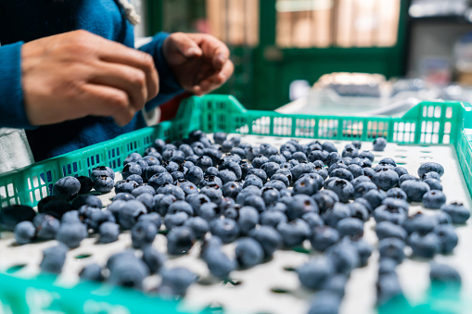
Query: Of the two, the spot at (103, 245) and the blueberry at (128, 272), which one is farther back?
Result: That's the spot at (103, 245).
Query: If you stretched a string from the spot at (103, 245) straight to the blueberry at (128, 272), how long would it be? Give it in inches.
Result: I'd say 2.0 in.
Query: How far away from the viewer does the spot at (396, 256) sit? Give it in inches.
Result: Estimated at 10.5 in.
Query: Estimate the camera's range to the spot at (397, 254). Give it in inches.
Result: Depth: 10.5 in.
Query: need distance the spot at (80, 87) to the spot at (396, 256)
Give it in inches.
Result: Estimated: 6.5 in.
